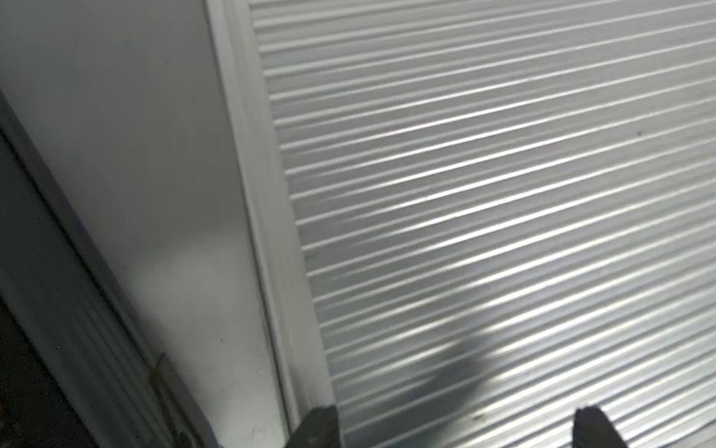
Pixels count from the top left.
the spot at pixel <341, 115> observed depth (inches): 4
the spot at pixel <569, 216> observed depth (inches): 5
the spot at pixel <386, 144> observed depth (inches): 4
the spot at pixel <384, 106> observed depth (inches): 4
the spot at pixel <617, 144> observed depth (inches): 5
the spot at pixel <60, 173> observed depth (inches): 6
